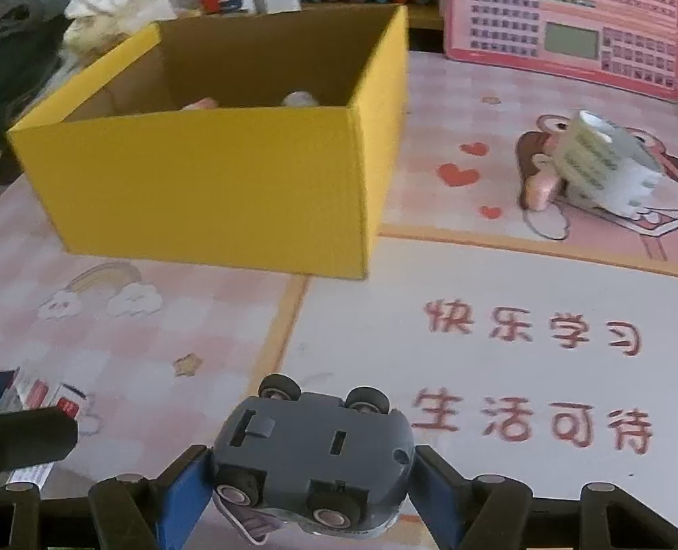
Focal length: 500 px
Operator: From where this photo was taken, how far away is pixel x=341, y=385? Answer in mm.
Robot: 264
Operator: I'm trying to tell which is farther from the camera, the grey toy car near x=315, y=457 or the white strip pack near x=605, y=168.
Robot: white strip pack
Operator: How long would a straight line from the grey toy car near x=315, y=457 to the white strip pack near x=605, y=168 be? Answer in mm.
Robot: 304
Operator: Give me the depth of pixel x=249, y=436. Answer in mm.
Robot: 128
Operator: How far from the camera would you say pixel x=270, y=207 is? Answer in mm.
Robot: 287
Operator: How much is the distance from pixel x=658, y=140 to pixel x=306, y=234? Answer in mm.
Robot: 406
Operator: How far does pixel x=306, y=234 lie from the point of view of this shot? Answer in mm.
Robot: 297
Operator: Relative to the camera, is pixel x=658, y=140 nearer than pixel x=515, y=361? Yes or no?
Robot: No.
